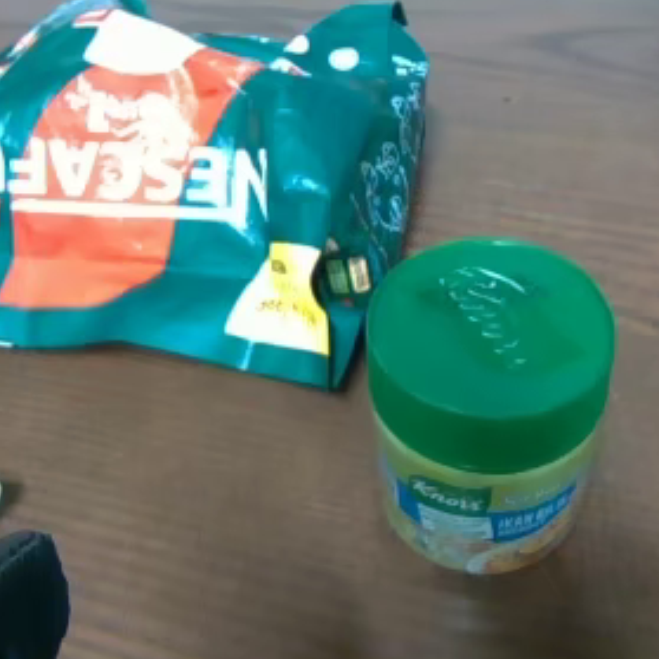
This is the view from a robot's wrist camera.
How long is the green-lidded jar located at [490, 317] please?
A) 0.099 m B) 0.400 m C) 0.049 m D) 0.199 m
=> A)
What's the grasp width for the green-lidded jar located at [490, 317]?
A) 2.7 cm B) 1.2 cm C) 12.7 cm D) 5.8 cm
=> D)
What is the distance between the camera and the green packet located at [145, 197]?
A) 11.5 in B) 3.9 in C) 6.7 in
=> A)
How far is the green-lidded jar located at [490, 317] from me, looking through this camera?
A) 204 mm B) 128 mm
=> A)
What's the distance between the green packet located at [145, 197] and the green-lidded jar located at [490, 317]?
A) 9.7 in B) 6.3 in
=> B)
